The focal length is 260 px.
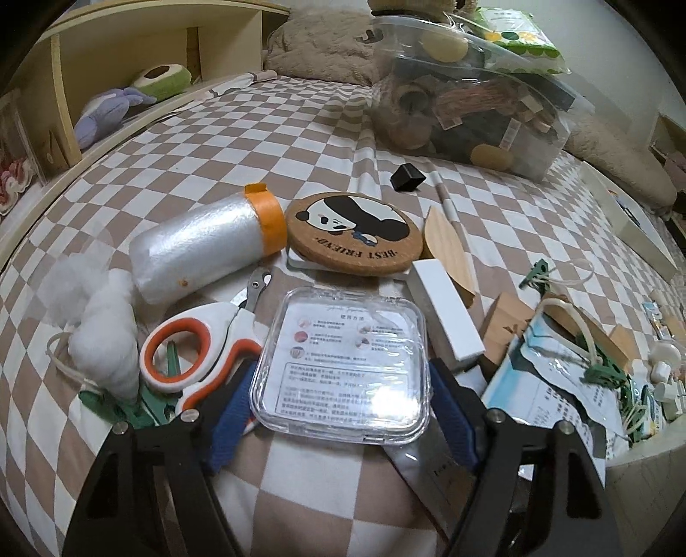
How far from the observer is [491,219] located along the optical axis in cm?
23.8

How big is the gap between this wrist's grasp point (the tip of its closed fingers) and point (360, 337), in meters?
0.024

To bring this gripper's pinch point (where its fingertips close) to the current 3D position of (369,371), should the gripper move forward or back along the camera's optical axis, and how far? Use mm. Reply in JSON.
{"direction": "back", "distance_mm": 27}

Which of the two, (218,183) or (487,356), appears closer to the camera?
(487,356)

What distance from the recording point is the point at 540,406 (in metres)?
0.085

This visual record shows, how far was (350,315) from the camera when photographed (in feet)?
0.398

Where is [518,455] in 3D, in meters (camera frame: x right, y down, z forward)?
(0.049, 0.045, 0.050)

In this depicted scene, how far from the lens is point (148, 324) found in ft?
0.372

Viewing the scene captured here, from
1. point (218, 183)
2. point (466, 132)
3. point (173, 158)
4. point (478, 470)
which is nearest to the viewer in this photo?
point (478, 470)

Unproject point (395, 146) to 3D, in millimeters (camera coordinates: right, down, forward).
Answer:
(79, -208, 325)

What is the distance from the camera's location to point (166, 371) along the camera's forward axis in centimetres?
10.3

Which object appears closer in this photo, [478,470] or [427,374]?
[478,470]

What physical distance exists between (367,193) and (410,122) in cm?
17.7

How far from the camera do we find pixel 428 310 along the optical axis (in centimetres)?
14.0

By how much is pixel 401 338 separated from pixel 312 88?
2.226 feet

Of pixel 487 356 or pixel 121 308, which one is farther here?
pixel 487 356

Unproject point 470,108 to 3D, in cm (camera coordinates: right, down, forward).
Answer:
(18.0, -25.7, 26.5)

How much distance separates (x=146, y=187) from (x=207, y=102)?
38.1 cm

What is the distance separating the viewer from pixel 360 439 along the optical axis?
8.9 centimetres

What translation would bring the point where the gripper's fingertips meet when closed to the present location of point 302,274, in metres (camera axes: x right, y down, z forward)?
(-0.022, -0.046, 0.026)

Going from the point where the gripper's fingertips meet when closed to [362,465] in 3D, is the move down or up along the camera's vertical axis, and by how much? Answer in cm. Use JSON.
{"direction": "down", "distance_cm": 3.8}

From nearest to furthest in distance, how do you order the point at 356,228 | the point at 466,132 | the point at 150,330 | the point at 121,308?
the point at 121,308, the point at 150,330, the point at 356,228, the point at 466,132

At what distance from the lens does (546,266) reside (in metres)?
0.186

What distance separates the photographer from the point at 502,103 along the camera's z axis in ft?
0.802

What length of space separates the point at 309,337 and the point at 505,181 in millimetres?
377

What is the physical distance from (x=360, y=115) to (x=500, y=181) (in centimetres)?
26.4

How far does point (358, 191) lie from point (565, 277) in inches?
8.97
